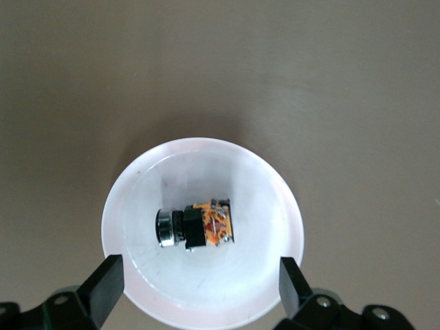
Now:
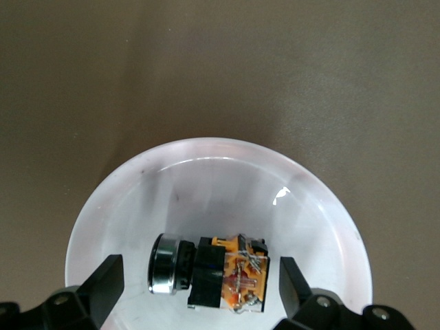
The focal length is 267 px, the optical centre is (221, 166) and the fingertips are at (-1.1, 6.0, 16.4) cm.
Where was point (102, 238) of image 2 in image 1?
[122, 223]
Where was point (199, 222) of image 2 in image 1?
[183, 197]
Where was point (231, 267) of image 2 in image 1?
[207, 218]
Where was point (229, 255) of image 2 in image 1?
[204, 211]
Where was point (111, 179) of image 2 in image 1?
[118, 181]
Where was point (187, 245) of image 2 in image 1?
[177, 212]
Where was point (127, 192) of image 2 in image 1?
[132, 188]
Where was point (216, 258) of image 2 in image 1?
[196, 215]
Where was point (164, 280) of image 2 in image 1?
[167, 236]
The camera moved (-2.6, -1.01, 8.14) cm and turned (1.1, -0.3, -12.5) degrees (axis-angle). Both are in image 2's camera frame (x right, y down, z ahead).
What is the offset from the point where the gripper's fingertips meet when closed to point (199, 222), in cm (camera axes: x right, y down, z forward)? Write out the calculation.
In image 1: (183, 197)
Lens distortion: small
Corrected for the turn = (183, 197) rotated by (-1.1, 0.3, 12.5) degrees = (178, 193)
Shift in y = 193 - 222 = -29 px
Pixels from centre = 193 - 166 = 27 px
Depth = (focal length * move down - pixels from centre * move ahead) / shift = (267 * (-1.01) - 27 * 8.14) / (-29) = (-269.67 - 219.78) / (-29) = -489.45 / (-29) = 16.9 cm
Right of the camera = (x - centre x) * depth / focal length = (199 - 221) * 16.9 / 267 = -1.4 cm
Down from the camera = (y - centre y) * depth / focal length = (222 - 166) * 16.9 / 267 = 3.5 cm
Offset = (right, down, depth) - fingertips = (-1.4, 3.5, 16.9) - (-1.1, 6.0, 16.4) = (-0.3, -2.5, 0.5) cm
Would closing now pinch that exact spot? no
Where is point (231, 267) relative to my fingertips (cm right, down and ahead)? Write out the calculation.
In image 1: (207, 218)
Lens distortion: small
Corrected for the turn = (207, 218) rotated by (-1.1, 0.3, 12.5) degrees = (197, 219)
Shift in y = 219 - 267 = -48 px
Pixels from centre = 219 - 166 = 53 px
Depth = (focal length * move down - pixels from centre * move ahead) / shift = (267 * (-1.01) - 53 * 8.14) / (-48) = (-269.67 - 431.42) / (-48) = -701.09 / (-48) = 14.6 cm
Right of the camera = (x - centre x) * depth / focal length = (231 - 221) * 14.6 / 267 = 0.5 cm
Down from the camera = (y - centre y) * depth / focal length = (267 - 166) * 14.6 / 267 = 5.5 cm
Offset = (right, down, depth) - fingertips = (0.5, 5.5, 14.6) - (-1.1, 6.0, 16.4) = (1.6, -0.5, -1.8) cm
Would closing now pinch that exact spot? yes
